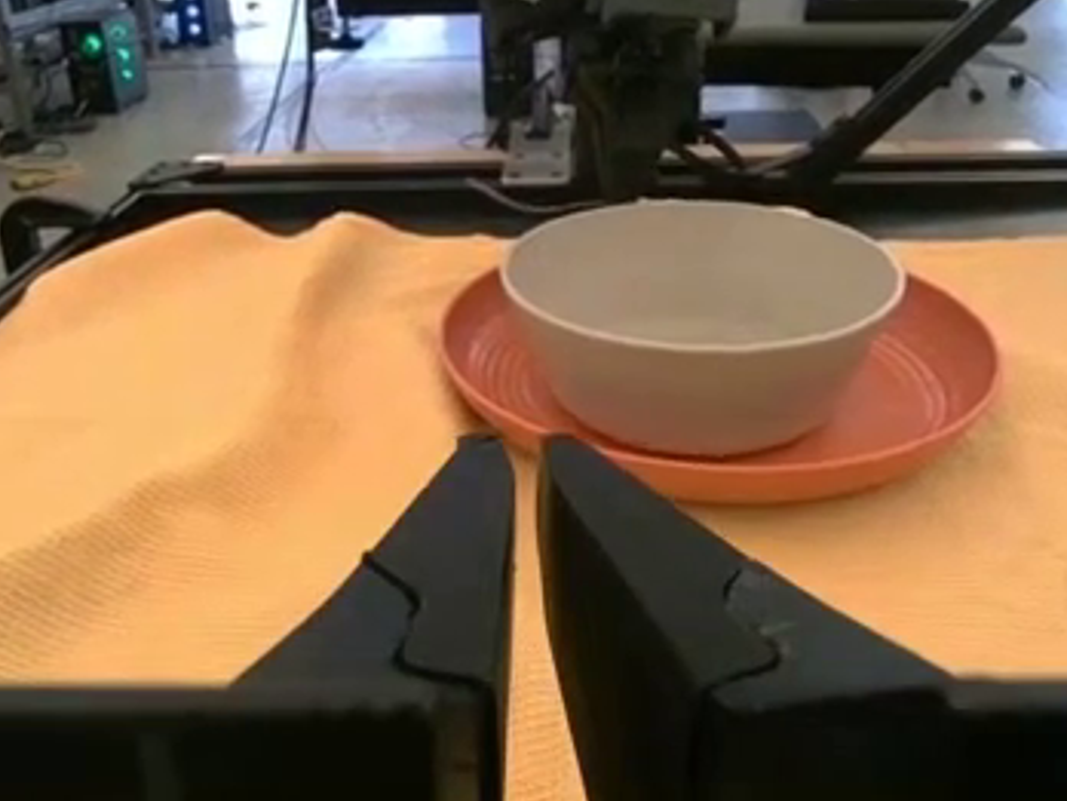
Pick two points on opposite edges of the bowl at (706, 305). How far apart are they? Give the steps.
True size ≈ 13.6 cm
Edges: (522, 329), (878, 329)
Size in pixels = 878 - 522 = 356 px
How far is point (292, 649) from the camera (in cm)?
6.1
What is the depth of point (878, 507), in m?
0.380
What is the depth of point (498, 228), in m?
0.720
